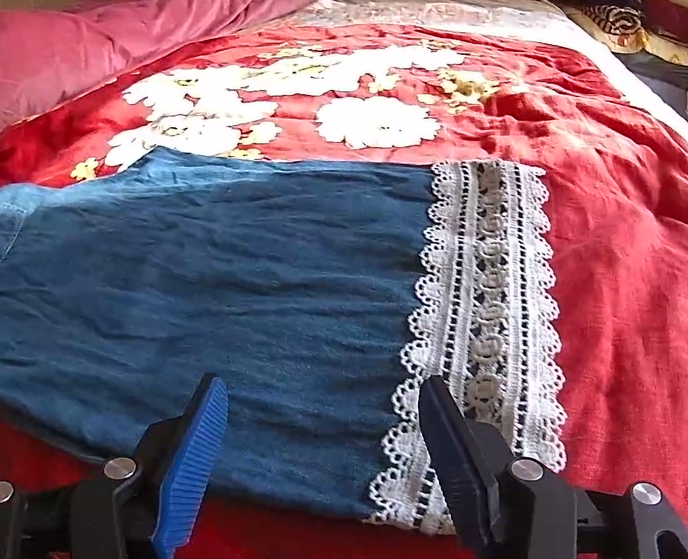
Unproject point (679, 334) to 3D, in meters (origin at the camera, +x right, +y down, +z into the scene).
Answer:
(0.177, 0.029, 0.175)

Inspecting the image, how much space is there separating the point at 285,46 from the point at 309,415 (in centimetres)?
60.9

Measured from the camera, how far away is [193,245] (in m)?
0.230

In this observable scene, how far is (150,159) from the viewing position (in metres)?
0.313

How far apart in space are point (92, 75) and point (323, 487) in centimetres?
74.6

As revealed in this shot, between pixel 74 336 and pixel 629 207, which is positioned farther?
pixel 629 207

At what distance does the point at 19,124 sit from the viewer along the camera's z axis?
43.7cm

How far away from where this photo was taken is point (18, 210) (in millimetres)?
283

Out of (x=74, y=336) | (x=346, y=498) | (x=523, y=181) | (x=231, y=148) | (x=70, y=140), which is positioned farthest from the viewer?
(x=70, y=140)

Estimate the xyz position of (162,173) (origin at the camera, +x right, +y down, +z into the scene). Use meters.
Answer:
(-0.141, -0.083, 0.308)

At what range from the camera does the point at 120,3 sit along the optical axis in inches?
26.89

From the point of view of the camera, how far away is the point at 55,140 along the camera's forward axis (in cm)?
41.8

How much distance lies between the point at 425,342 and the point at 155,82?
1.564 ft

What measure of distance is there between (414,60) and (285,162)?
315mm

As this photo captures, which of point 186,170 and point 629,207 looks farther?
point 186,170

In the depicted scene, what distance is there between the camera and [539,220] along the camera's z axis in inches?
8.52

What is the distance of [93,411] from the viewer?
16.9cm
